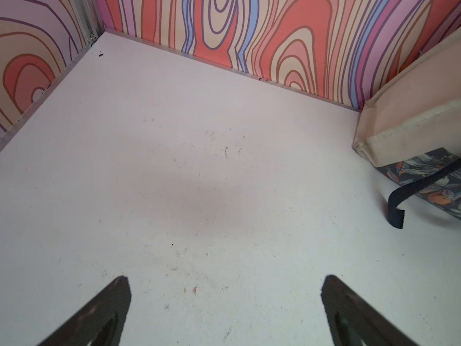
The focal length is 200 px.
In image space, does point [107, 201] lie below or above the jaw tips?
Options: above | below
above
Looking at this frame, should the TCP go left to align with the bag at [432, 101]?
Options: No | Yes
No
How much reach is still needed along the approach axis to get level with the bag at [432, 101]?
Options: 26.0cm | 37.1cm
26.0cm
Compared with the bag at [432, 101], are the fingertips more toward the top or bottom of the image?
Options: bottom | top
bottom
